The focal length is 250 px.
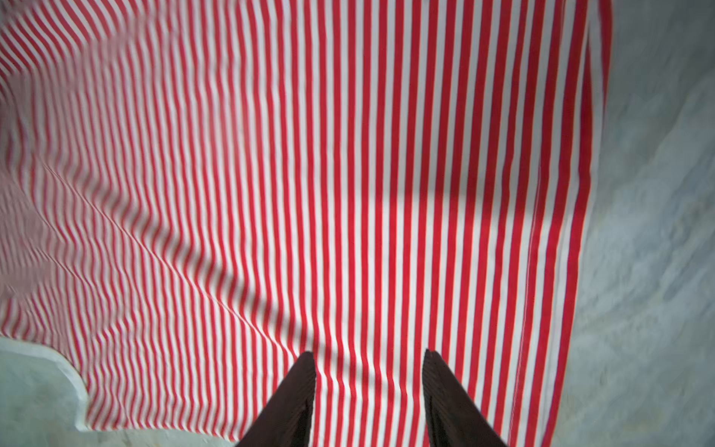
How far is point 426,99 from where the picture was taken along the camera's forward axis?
0.145 meters

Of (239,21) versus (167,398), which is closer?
(239,21)

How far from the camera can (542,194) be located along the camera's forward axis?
0.462 feet

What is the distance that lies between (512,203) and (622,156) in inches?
2.21

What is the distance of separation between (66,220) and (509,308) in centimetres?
35.3

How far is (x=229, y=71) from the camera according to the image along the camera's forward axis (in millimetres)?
167

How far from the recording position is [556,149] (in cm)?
13.5

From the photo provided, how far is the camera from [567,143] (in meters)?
0.134

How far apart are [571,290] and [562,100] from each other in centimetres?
9.9

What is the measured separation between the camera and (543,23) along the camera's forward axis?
12.7 cm

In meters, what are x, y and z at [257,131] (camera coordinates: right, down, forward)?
(-0.067, -0.058, 0.170)

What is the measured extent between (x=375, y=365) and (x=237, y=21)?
23.2 cm

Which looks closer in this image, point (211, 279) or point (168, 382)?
point (211, 279)

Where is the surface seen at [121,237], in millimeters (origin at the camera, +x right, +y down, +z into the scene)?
(-195, 11, 212)

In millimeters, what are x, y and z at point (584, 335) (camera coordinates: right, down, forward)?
(135, 62, 149)

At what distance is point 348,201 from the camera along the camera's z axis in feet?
0.541

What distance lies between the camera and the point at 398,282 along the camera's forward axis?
0.549ft

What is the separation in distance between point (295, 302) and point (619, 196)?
0.670 ft

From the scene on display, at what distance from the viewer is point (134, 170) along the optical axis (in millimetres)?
197

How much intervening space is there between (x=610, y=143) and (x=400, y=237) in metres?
0.119

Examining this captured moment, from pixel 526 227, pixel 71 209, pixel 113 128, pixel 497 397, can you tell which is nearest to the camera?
pixel 526 227

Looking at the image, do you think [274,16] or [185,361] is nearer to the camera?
[274,16]

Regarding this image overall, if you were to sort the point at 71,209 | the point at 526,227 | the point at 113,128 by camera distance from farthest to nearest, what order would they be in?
the point at 71,209
the point at 113,128
the point at 526,227
